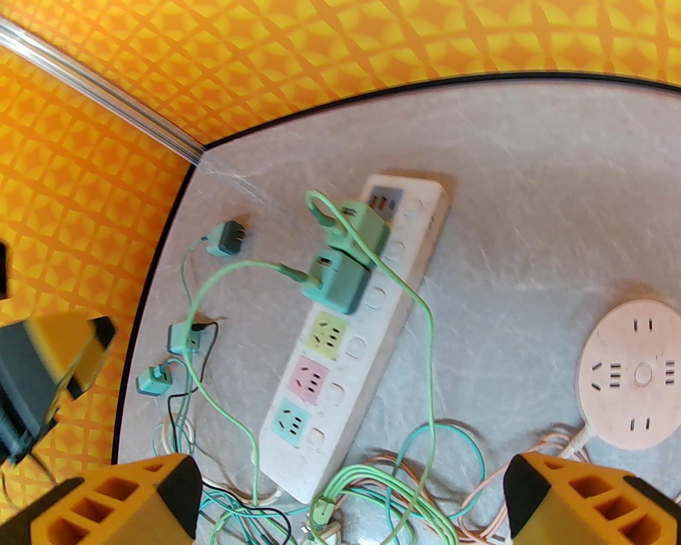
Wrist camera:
is the teal plug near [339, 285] within 1.8 cm of the gripper axis? no
In the direction the gripper is pointing, would moving 10 cm take the fingertips beyond the white socket strip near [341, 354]? no
